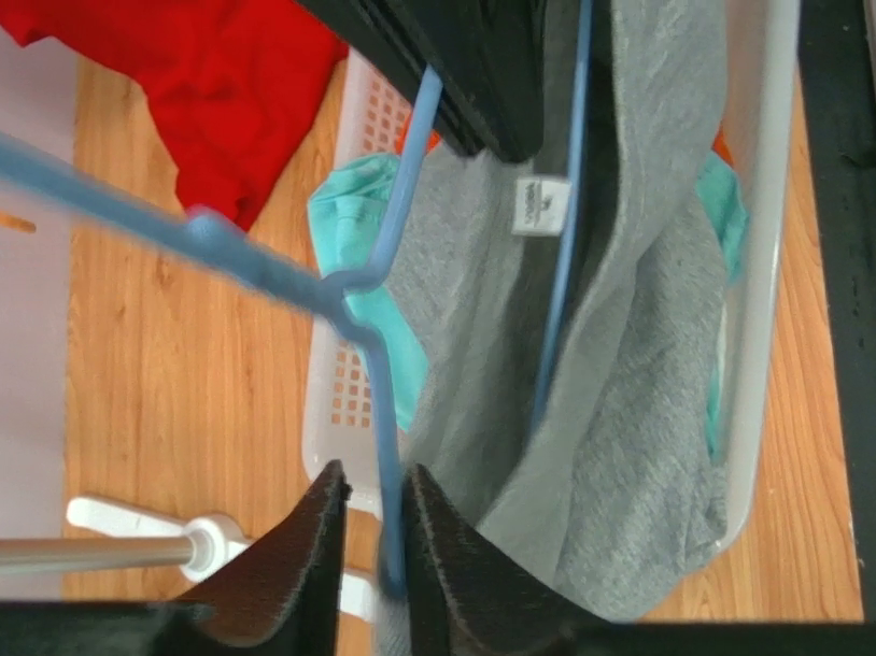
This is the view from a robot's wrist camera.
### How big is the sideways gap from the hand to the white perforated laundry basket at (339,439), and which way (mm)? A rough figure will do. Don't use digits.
left: twenty-eight millimetres

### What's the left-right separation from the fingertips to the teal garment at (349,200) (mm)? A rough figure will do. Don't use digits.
left: twenty-one millimetres

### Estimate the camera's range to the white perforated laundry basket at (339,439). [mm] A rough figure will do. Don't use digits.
four hundred sixty-eight millimetres

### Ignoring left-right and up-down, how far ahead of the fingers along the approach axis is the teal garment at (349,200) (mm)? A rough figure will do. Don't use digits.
two hundred eighty-five millimetres

